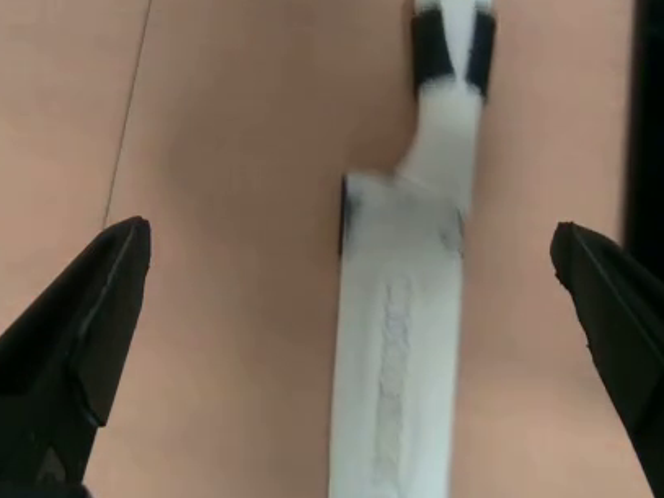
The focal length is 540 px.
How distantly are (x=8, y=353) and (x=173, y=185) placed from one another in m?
0.151

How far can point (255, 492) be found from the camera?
205 millimetres

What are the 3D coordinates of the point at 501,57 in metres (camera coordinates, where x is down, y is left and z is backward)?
(-0.085, -0.075, -0.238)

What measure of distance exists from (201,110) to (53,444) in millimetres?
176

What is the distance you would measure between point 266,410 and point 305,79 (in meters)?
0.140

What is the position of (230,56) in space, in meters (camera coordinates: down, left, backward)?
(-0.084, 0.044, -0.232)

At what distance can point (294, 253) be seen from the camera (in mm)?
219

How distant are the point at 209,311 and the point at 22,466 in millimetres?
148

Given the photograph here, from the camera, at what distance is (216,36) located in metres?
0.232

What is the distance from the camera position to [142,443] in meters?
0.204

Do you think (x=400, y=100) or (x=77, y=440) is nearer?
(x=77, y=440)

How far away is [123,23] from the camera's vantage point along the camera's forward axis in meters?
0.231

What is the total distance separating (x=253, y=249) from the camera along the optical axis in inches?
8.61

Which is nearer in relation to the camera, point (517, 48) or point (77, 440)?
point (77, 440)

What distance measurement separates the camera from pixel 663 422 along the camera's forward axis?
0.087 m

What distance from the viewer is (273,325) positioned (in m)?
0.214

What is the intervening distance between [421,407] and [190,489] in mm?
94

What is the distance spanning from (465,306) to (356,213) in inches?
2.33

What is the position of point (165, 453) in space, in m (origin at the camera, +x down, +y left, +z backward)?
(0.079, 0.065, -0.204)

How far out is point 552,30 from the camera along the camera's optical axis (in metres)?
0.242

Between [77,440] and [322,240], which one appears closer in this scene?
[77,440]
